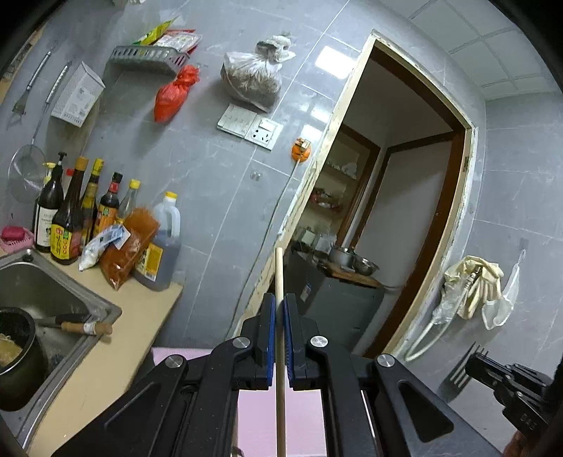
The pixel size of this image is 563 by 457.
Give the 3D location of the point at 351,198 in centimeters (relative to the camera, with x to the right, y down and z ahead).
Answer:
(69.6, -44.6, 195.4)

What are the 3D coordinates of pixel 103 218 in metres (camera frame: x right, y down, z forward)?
(-0.486, -0.073, 0.455)

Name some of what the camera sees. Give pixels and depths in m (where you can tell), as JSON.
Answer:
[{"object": "chopstick", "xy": [279, 271], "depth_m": 0.142}, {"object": "fork", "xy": [460, 370]}]

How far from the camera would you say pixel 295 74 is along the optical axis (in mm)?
518

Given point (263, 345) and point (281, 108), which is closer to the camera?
point (263, 345)

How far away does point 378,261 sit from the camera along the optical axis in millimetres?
1443

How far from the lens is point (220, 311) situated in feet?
2.104

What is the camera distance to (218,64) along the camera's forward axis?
474 mm

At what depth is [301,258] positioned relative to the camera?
138.4cm

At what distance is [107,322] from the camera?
0.976 ft

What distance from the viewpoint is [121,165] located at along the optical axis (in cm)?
49.4

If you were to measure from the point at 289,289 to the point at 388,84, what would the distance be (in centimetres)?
176.3

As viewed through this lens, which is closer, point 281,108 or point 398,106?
point 281,108

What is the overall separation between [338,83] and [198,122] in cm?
46.6

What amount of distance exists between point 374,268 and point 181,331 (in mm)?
1144

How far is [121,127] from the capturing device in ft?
1.529

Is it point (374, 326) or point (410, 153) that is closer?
point (374, 326)

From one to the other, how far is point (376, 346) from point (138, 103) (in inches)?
55.45
